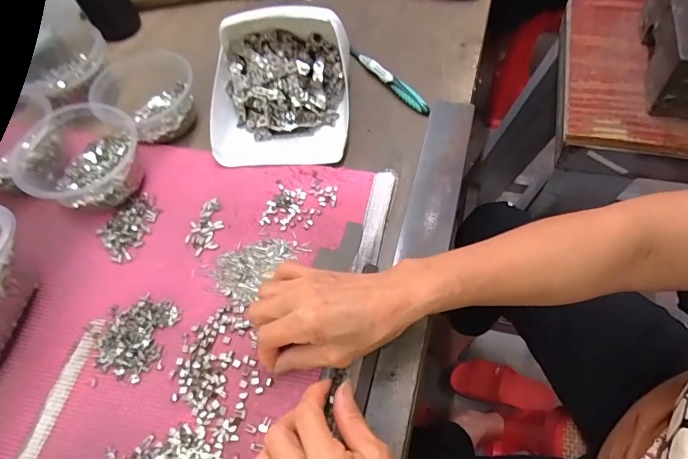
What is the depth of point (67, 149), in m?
0.433
